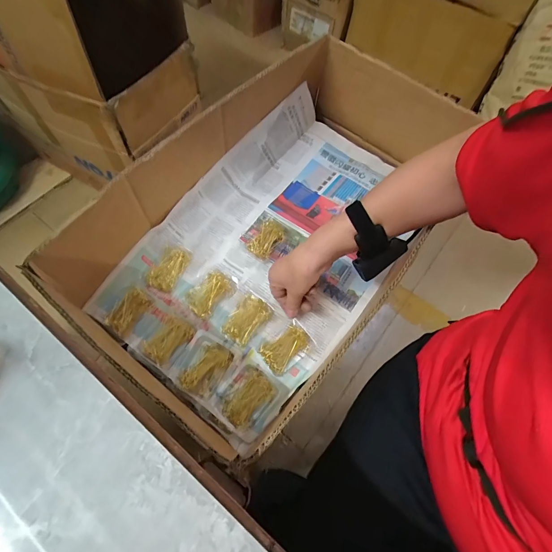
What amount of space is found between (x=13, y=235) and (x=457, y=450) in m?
1.46

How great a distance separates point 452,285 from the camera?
3.796 ft

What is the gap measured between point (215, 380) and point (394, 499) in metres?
0.27

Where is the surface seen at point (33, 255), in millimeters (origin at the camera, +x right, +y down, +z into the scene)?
(-271, -23, 383)

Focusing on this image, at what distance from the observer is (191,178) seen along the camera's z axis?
574 mm

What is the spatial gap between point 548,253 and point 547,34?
4.119ft

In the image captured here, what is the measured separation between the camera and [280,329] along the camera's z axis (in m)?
0.53

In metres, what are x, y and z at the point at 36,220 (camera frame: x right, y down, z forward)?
(-0.883, -0.204, 1.262)

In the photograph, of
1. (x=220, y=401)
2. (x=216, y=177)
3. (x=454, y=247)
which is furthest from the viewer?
(x=454, y=247)

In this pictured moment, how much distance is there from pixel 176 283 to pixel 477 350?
0.42m

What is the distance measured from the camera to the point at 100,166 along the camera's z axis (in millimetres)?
1080

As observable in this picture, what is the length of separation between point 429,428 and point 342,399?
0.66 metres

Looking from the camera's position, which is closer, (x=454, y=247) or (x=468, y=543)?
(x=468, y=543)

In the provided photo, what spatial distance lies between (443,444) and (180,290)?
413 millimetres

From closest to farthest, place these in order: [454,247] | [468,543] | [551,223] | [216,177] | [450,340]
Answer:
[551,223] < [468,543] < [450,340] < [216,177] < [454,247]

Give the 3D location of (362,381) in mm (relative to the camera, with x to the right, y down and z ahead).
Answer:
(262, 322, 1043)

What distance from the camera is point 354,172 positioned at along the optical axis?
656 millimetres

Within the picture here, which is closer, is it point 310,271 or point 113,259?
point 310,271

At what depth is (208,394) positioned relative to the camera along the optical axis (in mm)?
481

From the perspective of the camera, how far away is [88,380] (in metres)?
0.26

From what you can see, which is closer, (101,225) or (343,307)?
(101,225)

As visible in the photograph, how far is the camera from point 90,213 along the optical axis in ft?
1.40

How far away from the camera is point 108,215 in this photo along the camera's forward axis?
1.479 ft
